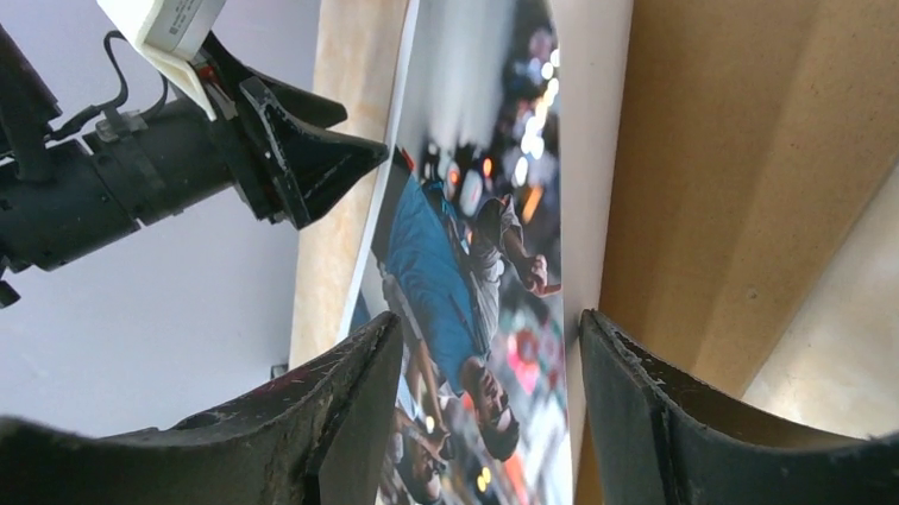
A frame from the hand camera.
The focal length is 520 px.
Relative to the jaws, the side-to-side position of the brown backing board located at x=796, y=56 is 9 centimeters right.
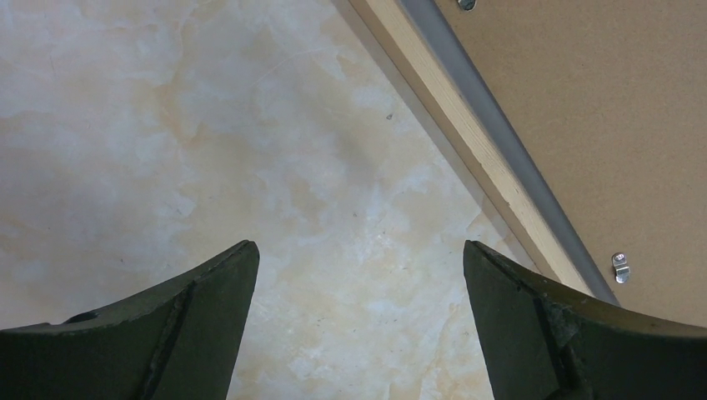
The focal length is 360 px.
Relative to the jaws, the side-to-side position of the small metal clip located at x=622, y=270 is 19 centimeters right.
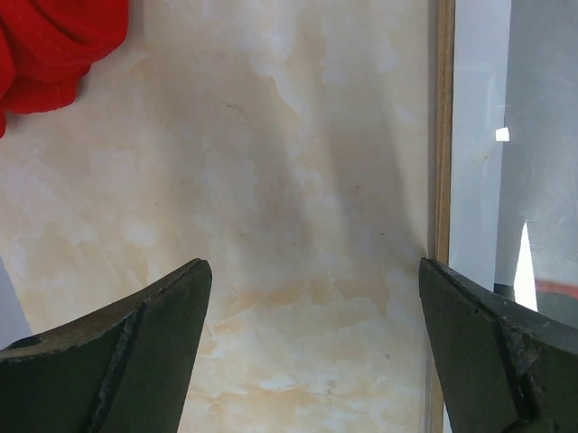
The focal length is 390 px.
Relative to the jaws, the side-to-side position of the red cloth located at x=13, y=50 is 9 centimeters left.
